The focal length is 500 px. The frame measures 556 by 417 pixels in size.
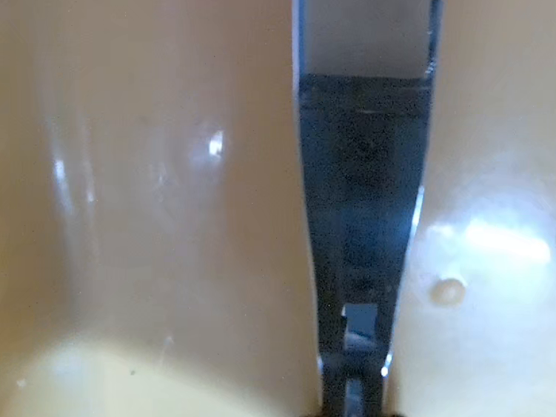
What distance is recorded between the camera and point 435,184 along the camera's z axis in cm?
7.3

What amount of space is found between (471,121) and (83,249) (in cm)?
6.5

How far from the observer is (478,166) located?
0.070m

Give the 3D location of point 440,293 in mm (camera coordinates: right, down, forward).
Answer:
(29, 14, 85)

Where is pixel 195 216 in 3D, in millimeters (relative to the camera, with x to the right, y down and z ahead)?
(-12, 1, 81)

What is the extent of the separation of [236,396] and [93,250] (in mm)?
39

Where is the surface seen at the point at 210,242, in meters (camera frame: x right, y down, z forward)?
(-0.010, 0.005, 0.084)

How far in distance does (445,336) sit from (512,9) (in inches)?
2.19

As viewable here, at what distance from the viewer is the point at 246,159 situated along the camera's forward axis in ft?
0.242

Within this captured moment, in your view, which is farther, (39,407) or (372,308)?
(39,407)

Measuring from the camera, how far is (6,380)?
0.092m

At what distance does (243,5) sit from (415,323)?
0.193 ft

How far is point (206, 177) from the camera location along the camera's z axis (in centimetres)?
7.7

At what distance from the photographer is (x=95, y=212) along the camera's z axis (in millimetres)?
84

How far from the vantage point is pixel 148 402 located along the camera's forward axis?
0.349 ft

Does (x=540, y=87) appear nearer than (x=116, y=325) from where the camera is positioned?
Yes

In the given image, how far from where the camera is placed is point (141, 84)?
0.231 feet

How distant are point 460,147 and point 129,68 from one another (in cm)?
4.7

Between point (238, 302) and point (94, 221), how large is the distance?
2.7 centimetres

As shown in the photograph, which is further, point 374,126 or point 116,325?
point 116,325

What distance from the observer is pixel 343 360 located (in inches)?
3.33
